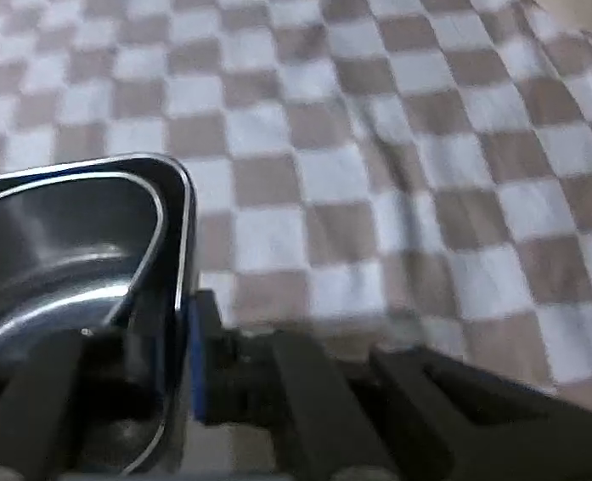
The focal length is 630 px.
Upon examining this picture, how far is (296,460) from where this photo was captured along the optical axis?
2.72 inches

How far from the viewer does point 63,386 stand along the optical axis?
77 mm

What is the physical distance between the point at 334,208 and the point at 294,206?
0.023 meters

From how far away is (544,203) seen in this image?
1.119 feet

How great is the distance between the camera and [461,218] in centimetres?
34.2

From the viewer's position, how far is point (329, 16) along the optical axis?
44.9 centimetres

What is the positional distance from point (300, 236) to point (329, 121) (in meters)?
0.087

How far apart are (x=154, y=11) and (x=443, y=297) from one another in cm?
32.7

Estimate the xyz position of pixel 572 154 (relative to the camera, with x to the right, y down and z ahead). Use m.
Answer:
(0.170, -0.047, 0.357)

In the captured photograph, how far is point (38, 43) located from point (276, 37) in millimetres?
201

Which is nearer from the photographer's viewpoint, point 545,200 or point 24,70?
point 545,200

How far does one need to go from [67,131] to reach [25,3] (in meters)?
0.191

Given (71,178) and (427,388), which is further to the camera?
(71,178)

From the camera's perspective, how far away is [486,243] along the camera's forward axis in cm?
33.2

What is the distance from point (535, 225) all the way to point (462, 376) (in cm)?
27.4

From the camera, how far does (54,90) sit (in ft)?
1.430

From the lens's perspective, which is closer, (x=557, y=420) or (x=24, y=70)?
(x=557, y=420)

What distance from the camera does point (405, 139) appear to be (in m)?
0.376

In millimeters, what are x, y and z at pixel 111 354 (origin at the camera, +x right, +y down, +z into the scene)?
(-29, 19, 97)

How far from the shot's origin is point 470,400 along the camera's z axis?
81mm

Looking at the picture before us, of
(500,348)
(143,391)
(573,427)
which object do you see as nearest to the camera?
(573,427)

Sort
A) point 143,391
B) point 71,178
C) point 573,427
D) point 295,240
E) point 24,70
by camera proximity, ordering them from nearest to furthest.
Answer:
point 573,427 < point 143,391 < point 71,178 < point 295,240 < point 24,70

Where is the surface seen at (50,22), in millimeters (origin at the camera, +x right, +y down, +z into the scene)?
(-206, -184, 484)
